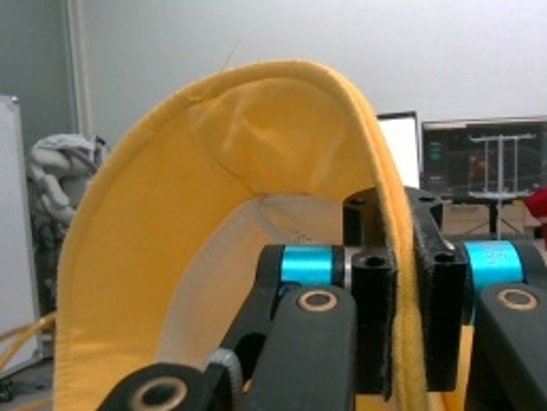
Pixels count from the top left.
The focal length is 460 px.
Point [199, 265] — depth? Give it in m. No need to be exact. Looks like 0.22 m.
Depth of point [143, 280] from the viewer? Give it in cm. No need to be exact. Around 22 cm.
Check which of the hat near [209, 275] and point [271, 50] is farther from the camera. Point [271, 50] is further.
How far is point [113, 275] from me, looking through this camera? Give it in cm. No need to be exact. 21 cm or so.
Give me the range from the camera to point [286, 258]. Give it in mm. It's roughly 87 mm from the lens.
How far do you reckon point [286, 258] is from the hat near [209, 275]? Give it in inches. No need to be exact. About 5 in.
